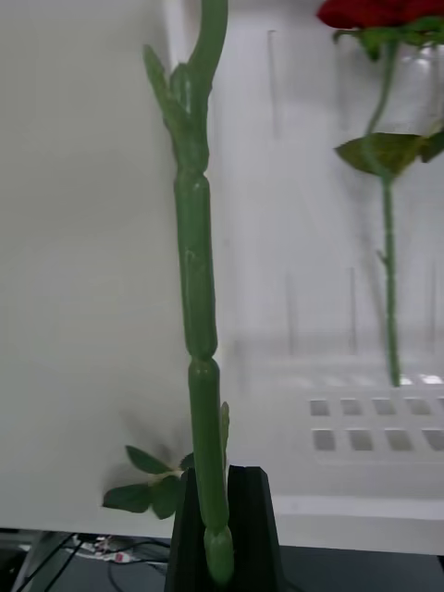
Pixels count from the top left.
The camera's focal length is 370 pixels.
[request] how far is point [21, 413] from point [280, 473] in real life
Answer in meters.
[reply] 0.29
[request] What's the range from the camera to point [418, 80] in meters?
[reply] 0.25
[request] what depth is point [30, 350] at
Answer in meters.
[reply] 0.36
[request] Estimate the camera's range to point [280, 473]. Answer in meters.
[reply] 0.24
[request] How far back from the lens is point [129, 141] in meters?
[reply] 0.30
[request] Which is nearer to the camera, would you say: point [21, 413] or point [332, 23]?
[reply] point [332, 23]
[request] How far is point [174, 390] located from point [129, 141] in meters?
[reply] 0.23
